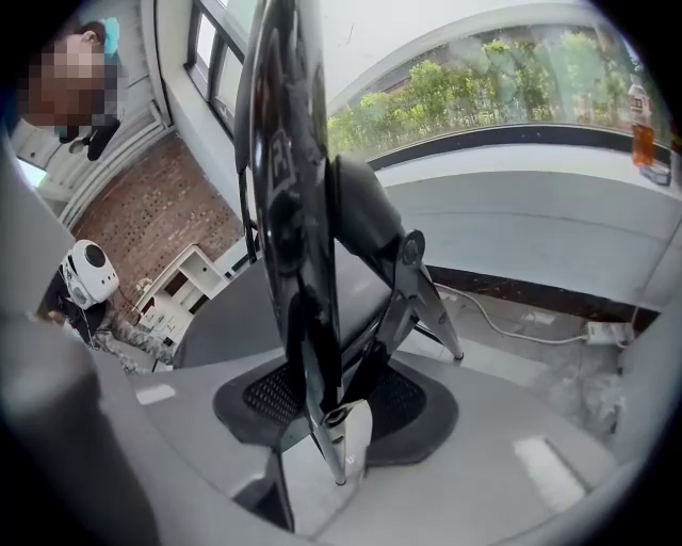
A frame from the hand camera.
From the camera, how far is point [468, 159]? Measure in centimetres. Roughly 29.8 cm
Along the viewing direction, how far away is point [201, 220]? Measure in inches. Roughly 76.9 in
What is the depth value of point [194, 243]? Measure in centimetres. Roughly 193.7 cm
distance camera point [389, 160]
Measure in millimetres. Roughly 614 mm
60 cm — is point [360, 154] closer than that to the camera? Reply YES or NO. NO
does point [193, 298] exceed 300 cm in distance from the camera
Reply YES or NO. NO
